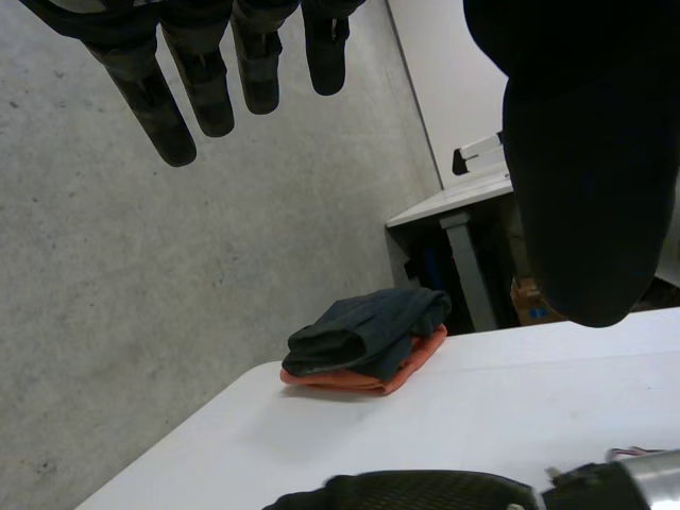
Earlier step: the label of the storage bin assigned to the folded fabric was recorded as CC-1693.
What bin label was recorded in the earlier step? CC-1693
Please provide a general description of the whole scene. A white surface stands beside a plain grey wall, with a small stack of folded fabric resting on it near the wall. Another table with a pale top is visible in the background, with some items stored beneath it. Black finger-like parts extend into the view from the top, and part of a dark and silver mechanical device appears at the bottom right.
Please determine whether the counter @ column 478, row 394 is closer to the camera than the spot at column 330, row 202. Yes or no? yes
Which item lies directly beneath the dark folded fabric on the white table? The orange folded fabric.
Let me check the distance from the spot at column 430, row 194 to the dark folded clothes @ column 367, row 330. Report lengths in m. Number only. 2.062
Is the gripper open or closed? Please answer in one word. Open
